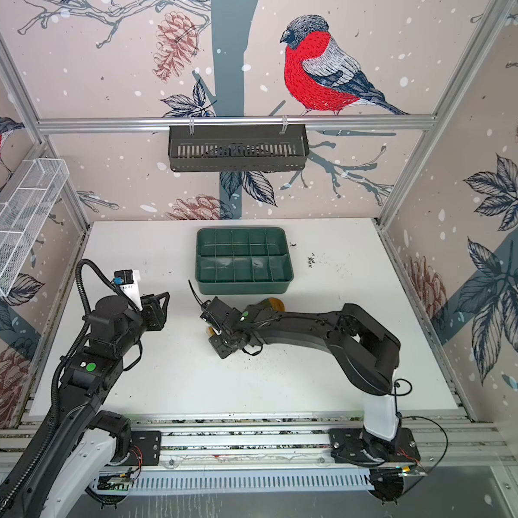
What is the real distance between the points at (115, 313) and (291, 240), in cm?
78.2
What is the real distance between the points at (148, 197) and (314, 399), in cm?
86.1
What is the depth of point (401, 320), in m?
0.97
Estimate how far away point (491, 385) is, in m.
0.77
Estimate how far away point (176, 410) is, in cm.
81.0
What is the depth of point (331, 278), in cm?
107.2
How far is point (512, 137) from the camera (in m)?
0.69
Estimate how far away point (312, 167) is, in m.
1.08
